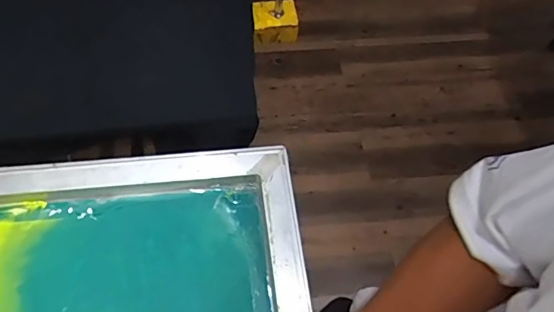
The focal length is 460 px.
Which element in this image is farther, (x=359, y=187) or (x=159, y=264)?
(x=359, y=187)

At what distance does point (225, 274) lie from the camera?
0.510 meters

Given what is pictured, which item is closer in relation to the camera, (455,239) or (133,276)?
(455,239)

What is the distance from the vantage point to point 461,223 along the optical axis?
38.6 cm

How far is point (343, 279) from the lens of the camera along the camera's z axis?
136.8 cm

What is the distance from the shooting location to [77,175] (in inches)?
20.26

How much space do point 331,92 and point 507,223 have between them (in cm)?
135.3

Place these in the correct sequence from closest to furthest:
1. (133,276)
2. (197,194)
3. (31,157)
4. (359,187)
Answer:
1. (133,276)
2. (197,194)
3. (31,157)
4. (359,187)

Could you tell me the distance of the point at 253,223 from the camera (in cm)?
54.1

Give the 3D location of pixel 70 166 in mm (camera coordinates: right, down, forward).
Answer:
(-245, 13, 520)

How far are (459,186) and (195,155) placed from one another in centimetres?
28.6

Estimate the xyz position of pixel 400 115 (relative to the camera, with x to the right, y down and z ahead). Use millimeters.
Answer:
(434, -148, 1674)

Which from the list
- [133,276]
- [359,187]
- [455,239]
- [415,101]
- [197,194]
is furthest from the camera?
[415,101]

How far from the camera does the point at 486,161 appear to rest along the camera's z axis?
0.387 m

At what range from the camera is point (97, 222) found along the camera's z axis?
51.8 centimetres

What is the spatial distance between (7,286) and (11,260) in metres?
0.028

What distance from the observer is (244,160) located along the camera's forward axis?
0.548 metres

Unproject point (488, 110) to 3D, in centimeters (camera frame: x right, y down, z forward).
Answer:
(77.0, -17.1, 176.5)

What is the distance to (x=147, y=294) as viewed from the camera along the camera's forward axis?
0.494 meters

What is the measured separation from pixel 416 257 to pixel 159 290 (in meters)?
0.273

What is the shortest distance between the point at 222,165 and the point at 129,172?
0.110m

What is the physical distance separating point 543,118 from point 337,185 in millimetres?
842
